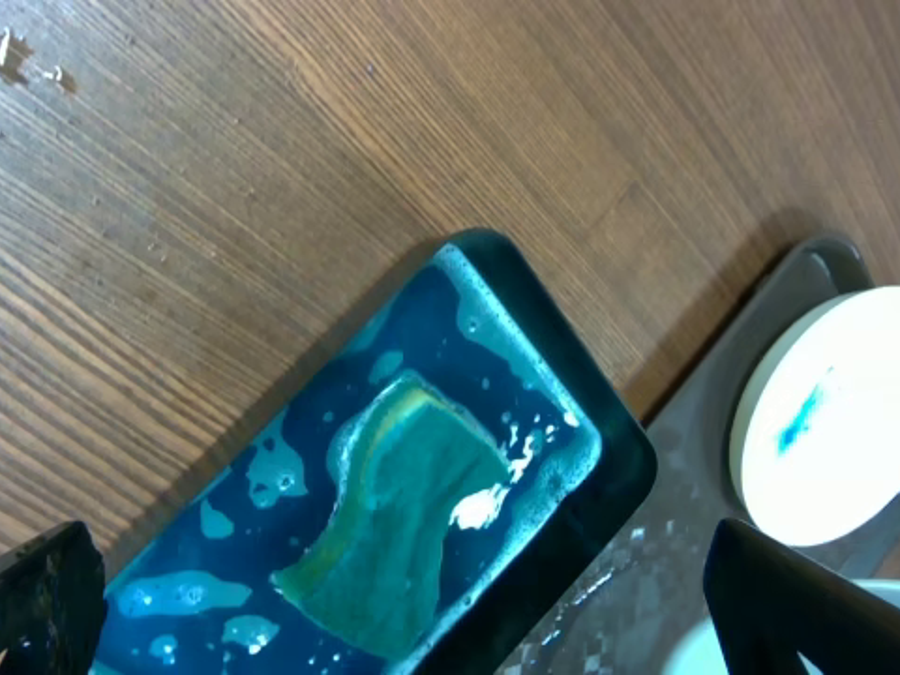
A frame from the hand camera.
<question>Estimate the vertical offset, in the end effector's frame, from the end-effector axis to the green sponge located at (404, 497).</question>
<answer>Down 11.0 centimeters.</answer>
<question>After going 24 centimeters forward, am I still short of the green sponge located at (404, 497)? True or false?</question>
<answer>False.</answer>
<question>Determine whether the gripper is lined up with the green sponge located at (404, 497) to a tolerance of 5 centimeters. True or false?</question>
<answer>False.</answer>
